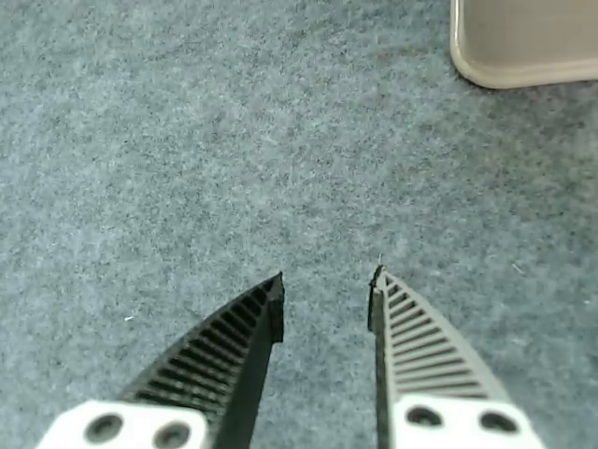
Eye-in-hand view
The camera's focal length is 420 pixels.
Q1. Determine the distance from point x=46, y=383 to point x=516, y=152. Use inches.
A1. Around 8.0 inches.

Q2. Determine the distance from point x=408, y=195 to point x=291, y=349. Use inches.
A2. Around 2.6 inches.

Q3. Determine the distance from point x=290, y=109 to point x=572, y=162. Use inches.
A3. Around 3.9 inches.

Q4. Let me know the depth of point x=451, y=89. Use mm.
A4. It's 149 millimeters away.

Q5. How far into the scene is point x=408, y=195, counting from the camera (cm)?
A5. The camera is 14.6 centimeters from point x=408, y=195.

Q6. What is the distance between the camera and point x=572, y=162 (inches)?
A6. Around 5.2 inches.

